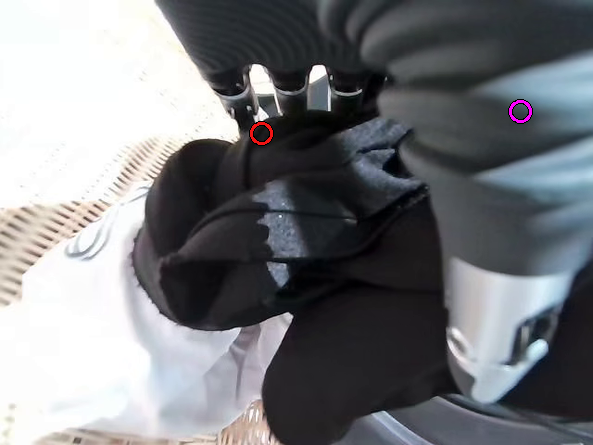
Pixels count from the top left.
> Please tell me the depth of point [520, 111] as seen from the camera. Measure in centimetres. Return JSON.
{"result_cm": 4.4}
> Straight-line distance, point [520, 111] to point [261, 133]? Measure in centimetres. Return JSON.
{"result_cm": 8.3}
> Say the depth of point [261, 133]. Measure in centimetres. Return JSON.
{"result_cm": 10.8}
